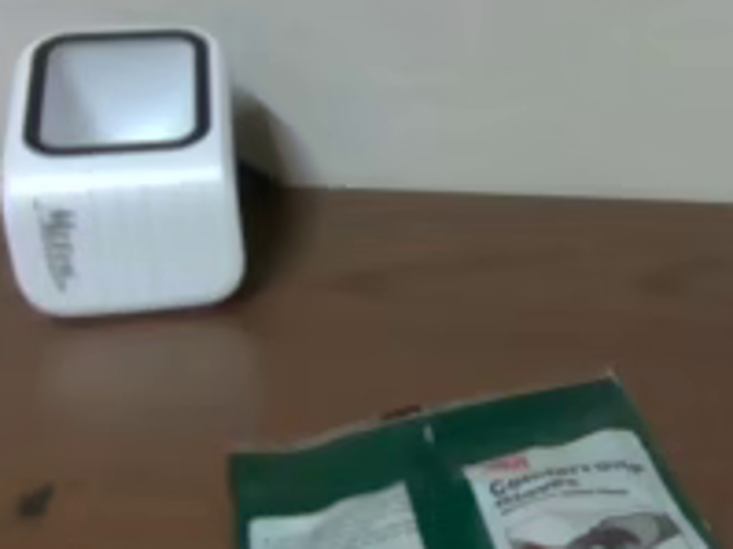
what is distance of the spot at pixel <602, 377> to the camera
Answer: 45 centimeters.
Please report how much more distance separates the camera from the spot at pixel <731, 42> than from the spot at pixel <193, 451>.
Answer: My estimate is 12 centimeters.
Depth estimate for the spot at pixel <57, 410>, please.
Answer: It's about 47 centimeters away.
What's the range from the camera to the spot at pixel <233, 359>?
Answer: The spot at pixel <233, 359> sits about 49 centimeters away.
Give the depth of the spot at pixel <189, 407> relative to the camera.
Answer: The depth is 46 centimeters.
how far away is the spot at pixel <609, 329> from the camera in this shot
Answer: About 49 centimeters.
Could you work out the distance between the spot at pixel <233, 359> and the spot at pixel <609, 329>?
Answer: It's about 15 centimeters.
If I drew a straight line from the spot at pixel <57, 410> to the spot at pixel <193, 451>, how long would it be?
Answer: Looks like 6 centimeters.
